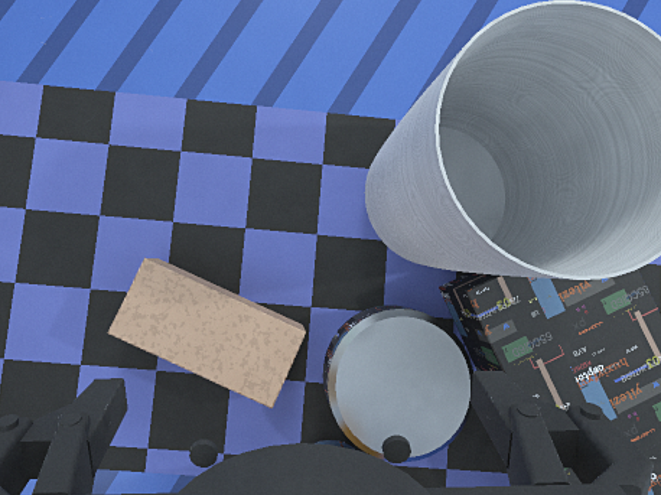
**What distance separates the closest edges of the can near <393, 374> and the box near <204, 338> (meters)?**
roughly 0.020 m

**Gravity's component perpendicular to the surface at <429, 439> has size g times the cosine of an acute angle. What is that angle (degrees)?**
roughly 0°

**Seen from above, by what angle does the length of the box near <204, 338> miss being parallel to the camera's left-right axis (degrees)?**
roughly 24°

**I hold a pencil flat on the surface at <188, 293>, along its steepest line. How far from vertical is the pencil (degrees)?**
roughly 90°

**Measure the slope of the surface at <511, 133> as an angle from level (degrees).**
roughly 87°

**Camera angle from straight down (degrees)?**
roughly 7°

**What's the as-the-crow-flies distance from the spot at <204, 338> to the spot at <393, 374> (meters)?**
roughly 0.108 m

